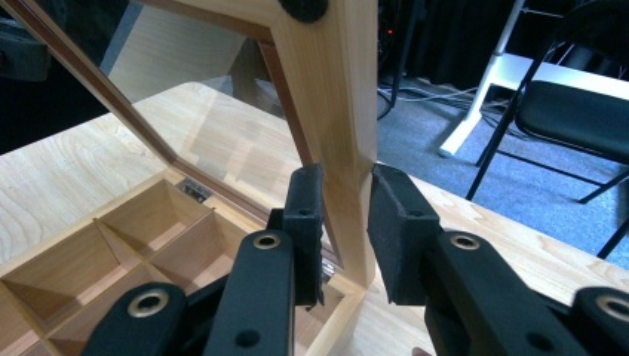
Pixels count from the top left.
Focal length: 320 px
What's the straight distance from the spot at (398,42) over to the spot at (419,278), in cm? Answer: 196.1 cm
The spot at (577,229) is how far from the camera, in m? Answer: 1.187 m
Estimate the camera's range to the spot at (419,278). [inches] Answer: 3.1 in
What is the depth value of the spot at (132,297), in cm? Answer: 5.5 cm
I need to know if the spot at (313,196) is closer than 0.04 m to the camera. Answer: no
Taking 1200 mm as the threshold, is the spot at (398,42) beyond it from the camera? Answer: yes
